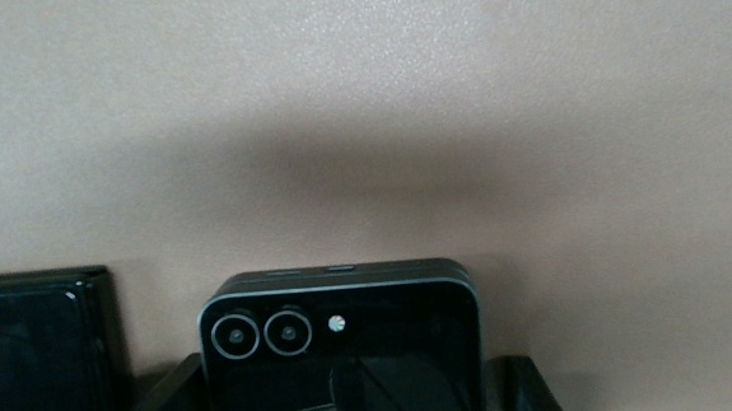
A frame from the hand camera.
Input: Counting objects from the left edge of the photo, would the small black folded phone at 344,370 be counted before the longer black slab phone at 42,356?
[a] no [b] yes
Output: a
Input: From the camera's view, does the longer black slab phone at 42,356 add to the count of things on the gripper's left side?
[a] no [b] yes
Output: b
